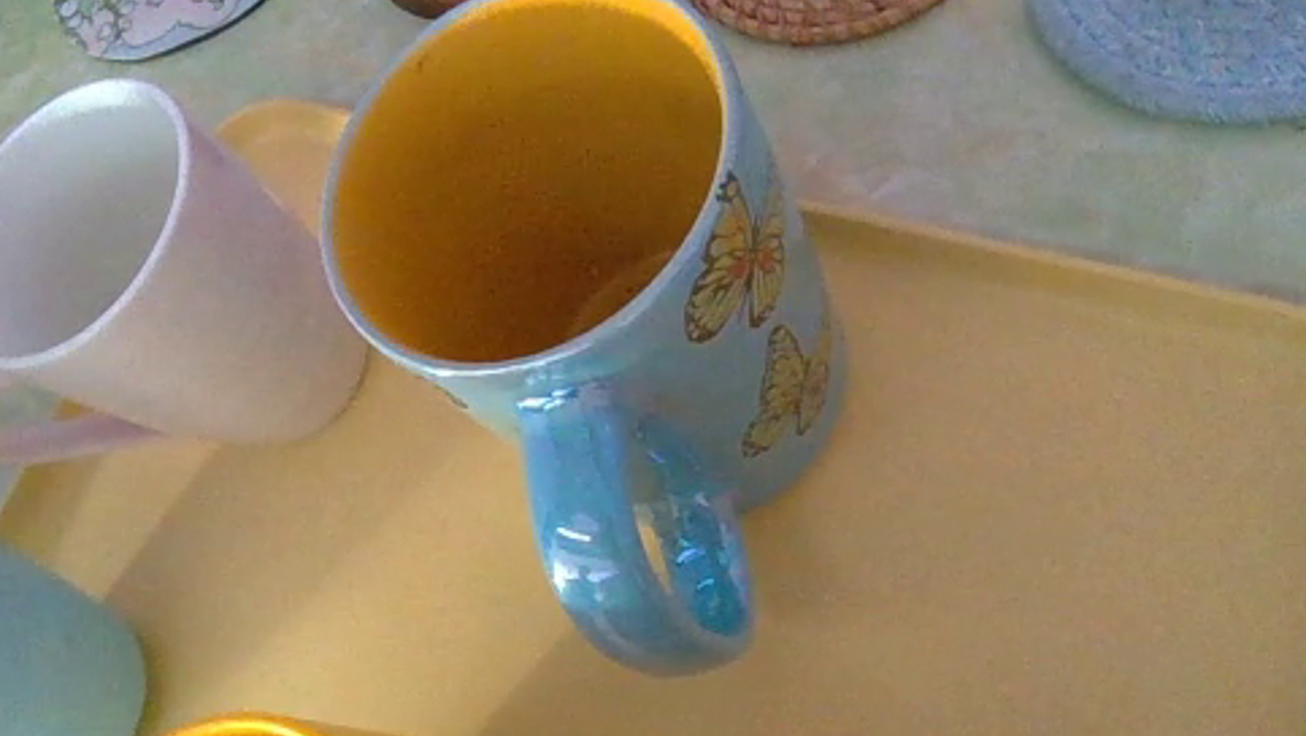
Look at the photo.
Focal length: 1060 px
The white mug at 204,269: which way does the blue mug at 563,234 have to move to get there, right or left?
Answer:
left
What horizontal direction, left or right, takes the yellow tray at 1104,518 to the blue mug at 563,234 in this picture?
Answer:
left
is the yellow tray at 1104,518 down or up from the white mug at 204,269 in the photo? one word answer
Answer:
down
